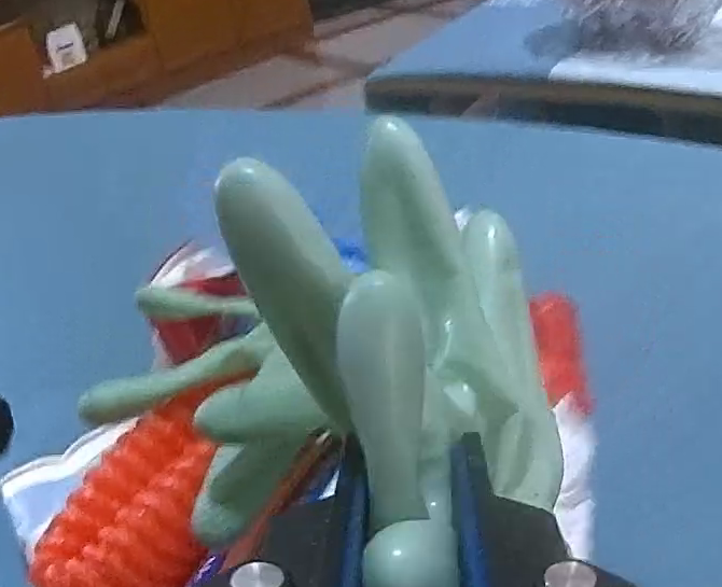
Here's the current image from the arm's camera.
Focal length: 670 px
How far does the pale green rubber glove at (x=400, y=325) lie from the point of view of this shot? 11.7 centimeters
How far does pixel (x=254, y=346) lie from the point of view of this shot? 22.3 centimeters
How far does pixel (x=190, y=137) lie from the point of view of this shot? 65.4 centimeters
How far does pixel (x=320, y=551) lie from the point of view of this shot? 8.7 centimeters
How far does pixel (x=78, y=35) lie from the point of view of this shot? 248.8 centimeters
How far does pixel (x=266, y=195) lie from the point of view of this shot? 11.9 centimeters
